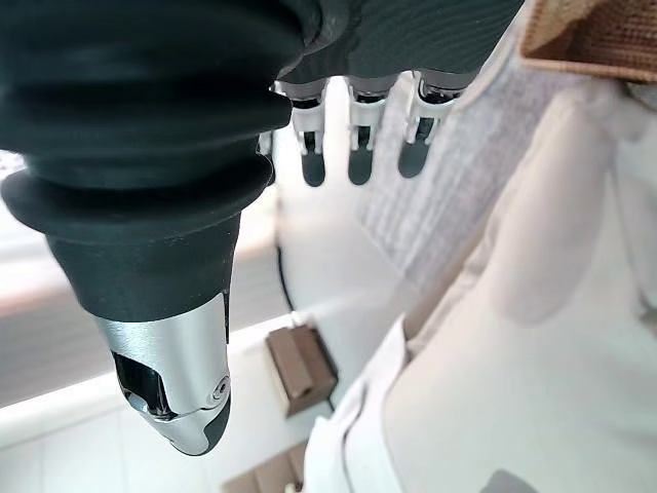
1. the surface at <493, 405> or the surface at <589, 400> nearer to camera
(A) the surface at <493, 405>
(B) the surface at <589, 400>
B
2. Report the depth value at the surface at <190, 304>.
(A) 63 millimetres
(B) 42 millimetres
A
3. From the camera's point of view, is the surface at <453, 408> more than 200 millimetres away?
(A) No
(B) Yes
B
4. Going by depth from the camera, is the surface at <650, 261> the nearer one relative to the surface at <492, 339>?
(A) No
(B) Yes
B
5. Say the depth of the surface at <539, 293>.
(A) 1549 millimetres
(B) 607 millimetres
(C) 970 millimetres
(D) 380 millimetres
D
